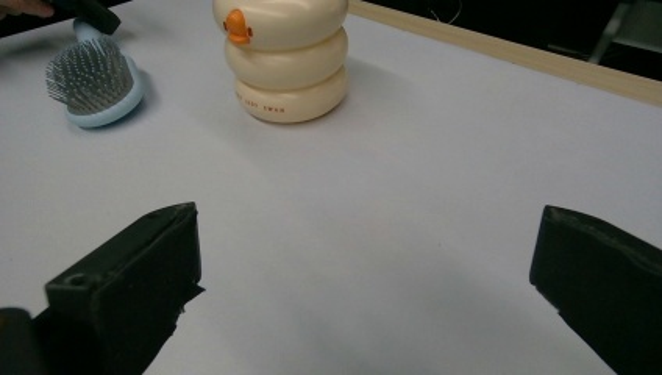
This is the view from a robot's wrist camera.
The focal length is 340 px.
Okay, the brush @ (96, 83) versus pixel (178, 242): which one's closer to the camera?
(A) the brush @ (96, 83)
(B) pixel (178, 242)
(B)
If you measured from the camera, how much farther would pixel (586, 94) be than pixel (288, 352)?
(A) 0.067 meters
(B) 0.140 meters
(B)
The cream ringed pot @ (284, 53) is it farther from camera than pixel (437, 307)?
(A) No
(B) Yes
(B)
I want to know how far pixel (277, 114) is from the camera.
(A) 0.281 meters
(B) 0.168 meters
(A)
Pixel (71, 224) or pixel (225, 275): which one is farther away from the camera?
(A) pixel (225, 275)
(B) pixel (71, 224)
(B)
